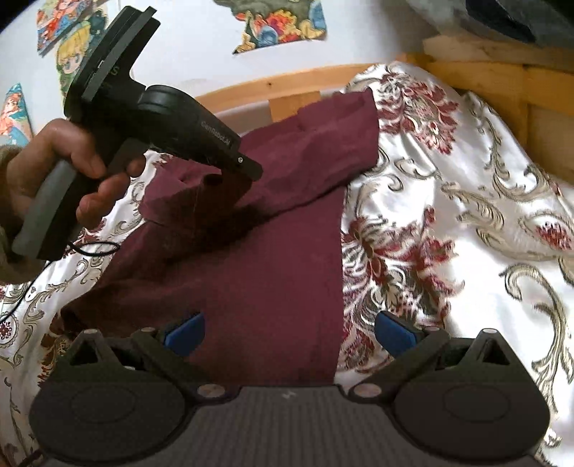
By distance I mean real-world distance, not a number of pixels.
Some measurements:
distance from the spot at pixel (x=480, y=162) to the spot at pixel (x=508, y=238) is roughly 156 millimetres
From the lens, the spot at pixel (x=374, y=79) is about 385 millimetres away.
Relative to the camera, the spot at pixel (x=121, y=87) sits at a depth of 116 millimetres.
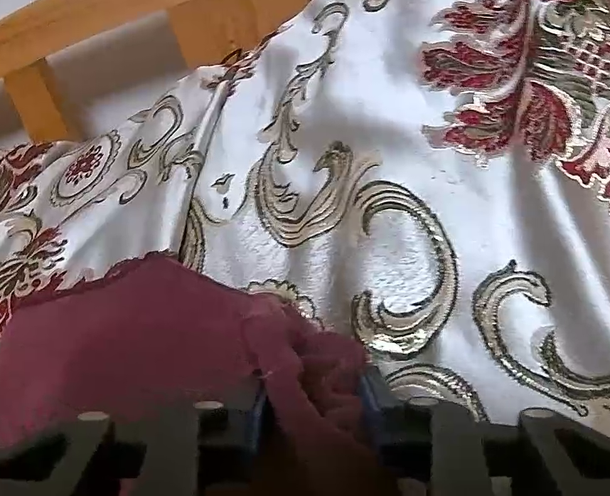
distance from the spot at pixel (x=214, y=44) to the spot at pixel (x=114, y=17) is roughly 94 millimetres
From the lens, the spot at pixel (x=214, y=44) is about 424 millimetres away.
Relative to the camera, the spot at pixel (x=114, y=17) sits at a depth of 410 millimetres.
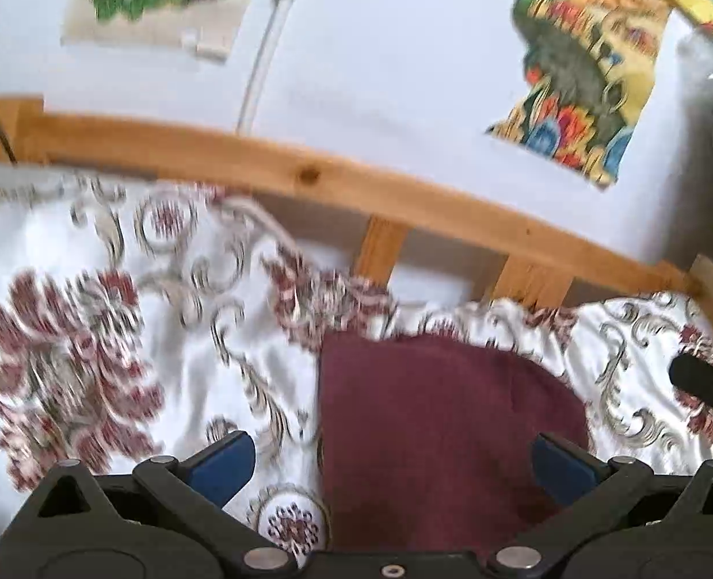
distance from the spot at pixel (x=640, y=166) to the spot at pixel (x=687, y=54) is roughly 236 millimetres
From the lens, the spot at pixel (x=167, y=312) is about 355 millimetres away.
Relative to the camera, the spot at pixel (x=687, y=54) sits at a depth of 475 millimetres.
